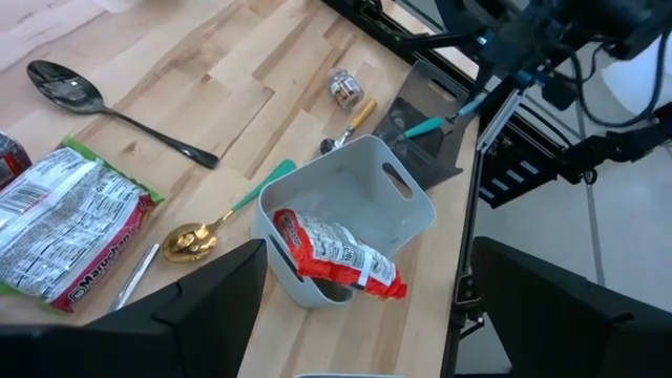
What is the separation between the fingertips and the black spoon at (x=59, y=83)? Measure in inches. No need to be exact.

16

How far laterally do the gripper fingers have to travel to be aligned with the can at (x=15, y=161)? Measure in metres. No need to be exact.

left: 0.29

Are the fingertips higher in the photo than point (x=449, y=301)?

Yes

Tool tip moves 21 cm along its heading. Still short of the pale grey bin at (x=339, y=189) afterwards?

Yes

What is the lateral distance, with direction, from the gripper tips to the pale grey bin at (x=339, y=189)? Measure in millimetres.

left: 10

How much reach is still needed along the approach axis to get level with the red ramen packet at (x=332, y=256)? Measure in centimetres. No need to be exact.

17

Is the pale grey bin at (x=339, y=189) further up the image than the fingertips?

Yes

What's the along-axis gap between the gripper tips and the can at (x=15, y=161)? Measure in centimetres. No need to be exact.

19

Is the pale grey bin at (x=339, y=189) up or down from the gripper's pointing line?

down

